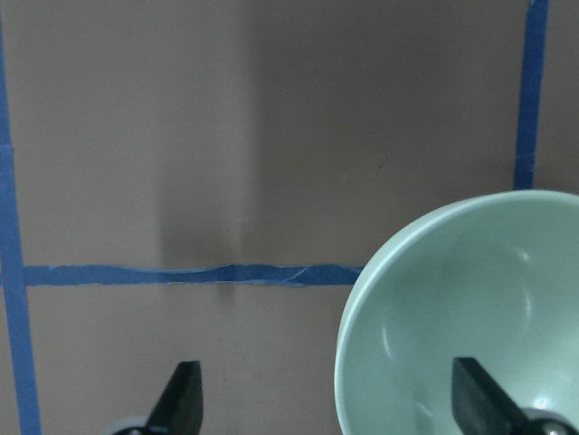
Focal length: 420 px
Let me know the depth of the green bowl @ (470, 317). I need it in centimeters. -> around 20.2 cm
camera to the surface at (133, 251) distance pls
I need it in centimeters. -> around 19.4 cm
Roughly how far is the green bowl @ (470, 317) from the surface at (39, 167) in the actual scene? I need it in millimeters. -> around 211 mm
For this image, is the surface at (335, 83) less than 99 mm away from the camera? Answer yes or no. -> no
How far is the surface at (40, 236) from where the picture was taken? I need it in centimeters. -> around 19.1 cm
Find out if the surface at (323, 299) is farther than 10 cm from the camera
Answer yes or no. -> yes
